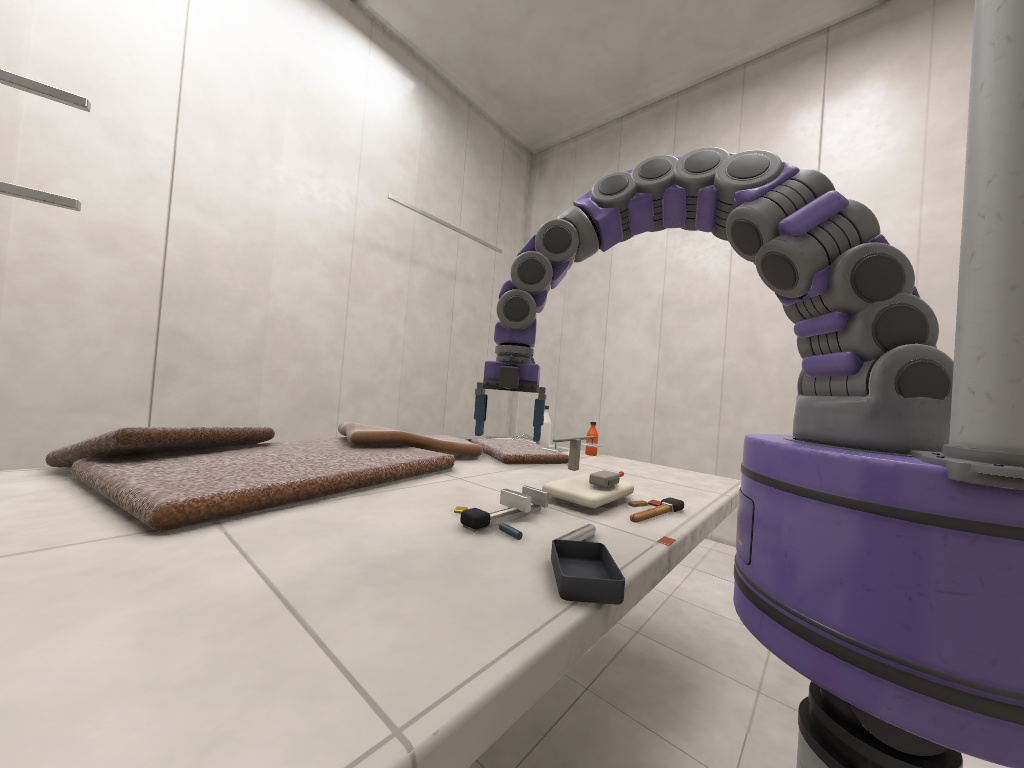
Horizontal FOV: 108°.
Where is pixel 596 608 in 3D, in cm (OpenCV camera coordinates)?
(11.5, 30.6, 51.3)

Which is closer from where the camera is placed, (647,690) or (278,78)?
(647,690)

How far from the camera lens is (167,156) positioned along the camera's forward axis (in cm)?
200.4

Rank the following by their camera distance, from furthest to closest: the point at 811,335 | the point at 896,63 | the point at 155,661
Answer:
the point at 896,63 → the point at 811,335 → the point at 155,661

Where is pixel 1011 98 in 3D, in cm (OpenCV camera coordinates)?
(46.9, -26.8, 35.3)

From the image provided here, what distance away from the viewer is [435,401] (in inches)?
135.28

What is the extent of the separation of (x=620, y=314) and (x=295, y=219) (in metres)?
2.656

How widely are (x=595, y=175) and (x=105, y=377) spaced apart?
12.998 ft

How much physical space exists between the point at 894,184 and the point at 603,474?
2.930m

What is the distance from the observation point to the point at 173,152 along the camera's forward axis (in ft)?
6.631

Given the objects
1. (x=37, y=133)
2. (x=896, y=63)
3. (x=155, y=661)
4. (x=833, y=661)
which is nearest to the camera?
(x=155, y=661)

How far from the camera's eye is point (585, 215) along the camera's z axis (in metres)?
0.632

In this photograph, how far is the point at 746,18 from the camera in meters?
2.593

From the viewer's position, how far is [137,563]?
526mm

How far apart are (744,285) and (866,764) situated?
2977 mm

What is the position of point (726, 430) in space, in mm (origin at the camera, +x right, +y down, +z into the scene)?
(1624, 352, 2850)

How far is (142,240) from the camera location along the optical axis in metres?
1.949

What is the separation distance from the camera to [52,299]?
1736 mm

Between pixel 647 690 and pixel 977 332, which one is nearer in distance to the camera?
pixel 977 332

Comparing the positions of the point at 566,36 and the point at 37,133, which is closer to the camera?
the point at 37,133

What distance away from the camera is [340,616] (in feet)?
1.461

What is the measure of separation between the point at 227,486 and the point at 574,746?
46.79 inches

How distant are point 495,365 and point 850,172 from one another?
320.5 cm
